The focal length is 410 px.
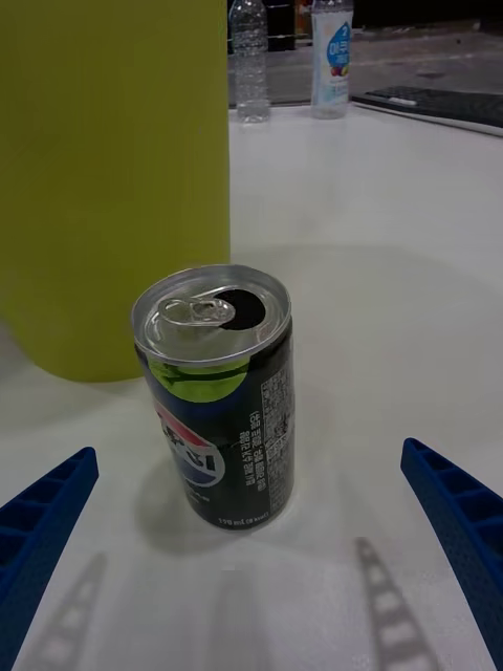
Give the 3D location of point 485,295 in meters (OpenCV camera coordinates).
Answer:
(0.171, -0.031, 0.293)

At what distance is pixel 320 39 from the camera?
0.64 m

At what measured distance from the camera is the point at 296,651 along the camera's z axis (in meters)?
0.14

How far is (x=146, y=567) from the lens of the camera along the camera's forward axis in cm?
17.0

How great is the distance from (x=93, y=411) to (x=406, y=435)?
17.4cm

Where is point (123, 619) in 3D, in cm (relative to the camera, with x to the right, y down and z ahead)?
(-4.8, 10.8, 15.6)

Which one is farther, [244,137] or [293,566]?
[244,137]

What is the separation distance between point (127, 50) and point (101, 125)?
29 mm

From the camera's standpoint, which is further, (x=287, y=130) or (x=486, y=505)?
(x=287, y=130)

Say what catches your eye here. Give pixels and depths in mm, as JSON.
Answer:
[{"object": "green bin", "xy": [106, 179], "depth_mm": 180}]

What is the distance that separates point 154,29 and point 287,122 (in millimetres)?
629

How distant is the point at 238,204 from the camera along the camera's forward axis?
45.5 centimetres

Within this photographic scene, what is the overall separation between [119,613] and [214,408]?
0.328 feet

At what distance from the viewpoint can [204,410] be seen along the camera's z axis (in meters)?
0.12

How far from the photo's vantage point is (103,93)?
15.9 centimetres

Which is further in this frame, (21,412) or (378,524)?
(21,412)

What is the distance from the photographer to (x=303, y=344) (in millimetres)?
270

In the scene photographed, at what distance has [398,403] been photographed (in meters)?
0.23
